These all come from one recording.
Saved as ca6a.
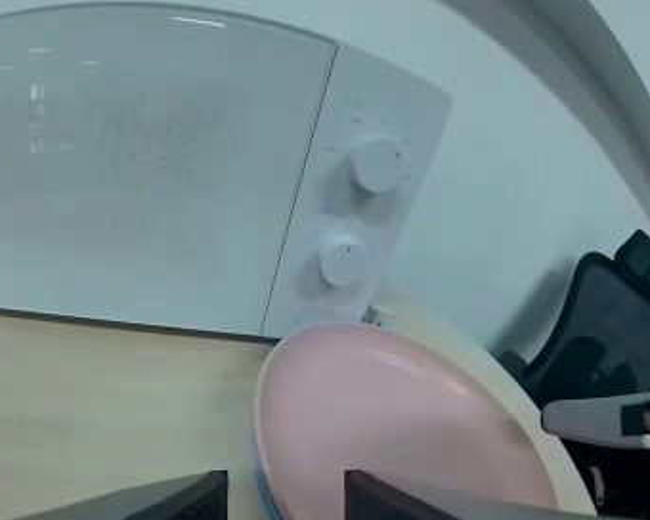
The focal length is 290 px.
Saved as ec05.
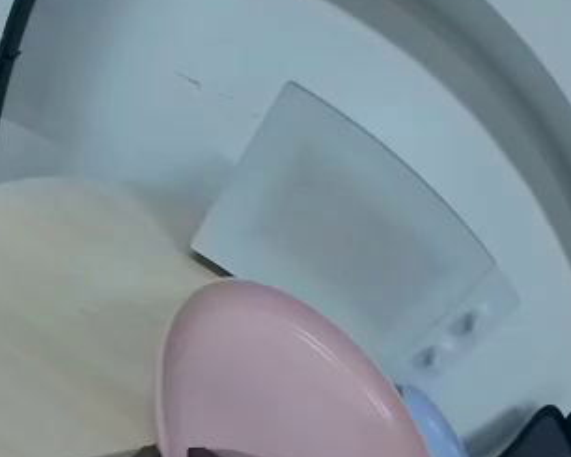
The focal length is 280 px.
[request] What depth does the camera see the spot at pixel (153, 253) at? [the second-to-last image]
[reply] approximately 199 millimetres
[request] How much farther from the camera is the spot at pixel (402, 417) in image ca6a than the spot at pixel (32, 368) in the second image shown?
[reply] 96 millimetres
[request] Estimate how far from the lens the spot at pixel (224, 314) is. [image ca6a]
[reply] approximately 236 millimetres
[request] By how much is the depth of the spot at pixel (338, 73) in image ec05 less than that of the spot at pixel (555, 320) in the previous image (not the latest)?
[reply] 339 millimetres
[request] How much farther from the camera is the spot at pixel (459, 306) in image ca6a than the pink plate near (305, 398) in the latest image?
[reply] 707 millimetres
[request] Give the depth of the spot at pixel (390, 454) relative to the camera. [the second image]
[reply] approximately 183 millimetres
